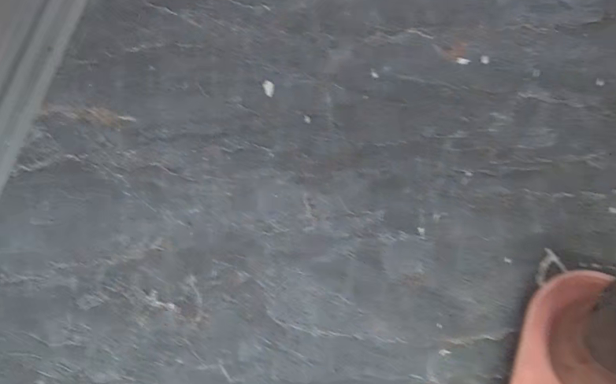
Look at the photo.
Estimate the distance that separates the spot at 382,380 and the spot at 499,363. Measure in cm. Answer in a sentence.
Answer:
It's about 6.9cm.
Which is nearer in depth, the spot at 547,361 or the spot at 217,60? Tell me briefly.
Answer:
the spot at 547,361
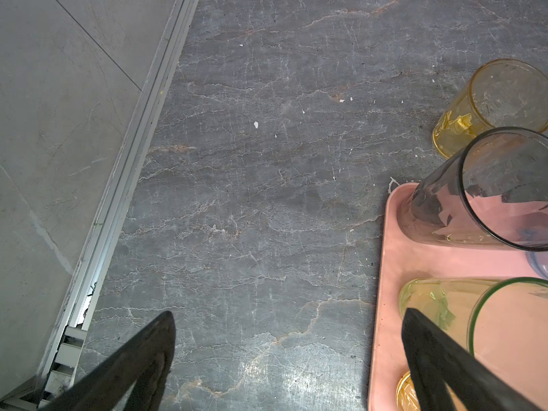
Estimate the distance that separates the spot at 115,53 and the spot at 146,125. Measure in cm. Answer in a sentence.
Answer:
It's about 11.6cm.
